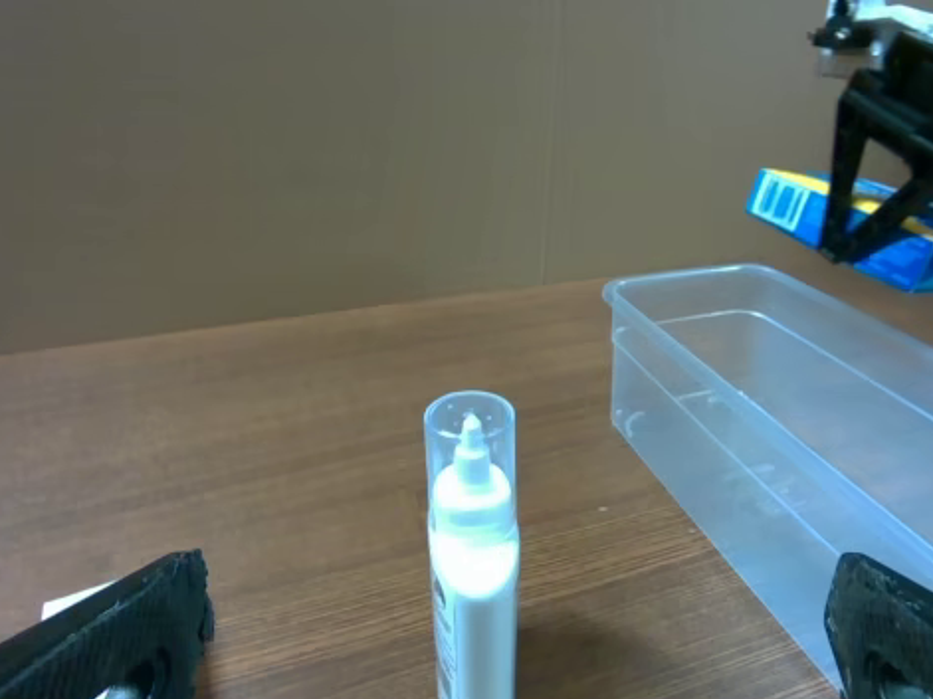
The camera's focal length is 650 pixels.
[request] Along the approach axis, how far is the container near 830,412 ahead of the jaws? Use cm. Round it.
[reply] ~28 cm.
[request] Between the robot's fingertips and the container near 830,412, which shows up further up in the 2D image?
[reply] The container near 830,412.
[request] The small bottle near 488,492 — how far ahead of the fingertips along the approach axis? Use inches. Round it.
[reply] ~3 in.
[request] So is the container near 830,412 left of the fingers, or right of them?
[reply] Right.
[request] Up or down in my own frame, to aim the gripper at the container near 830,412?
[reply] Down.
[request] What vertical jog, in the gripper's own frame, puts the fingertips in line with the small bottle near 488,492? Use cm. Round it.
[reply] Down: 5 cm.
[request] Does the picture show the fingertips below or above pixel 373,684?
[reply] Above.
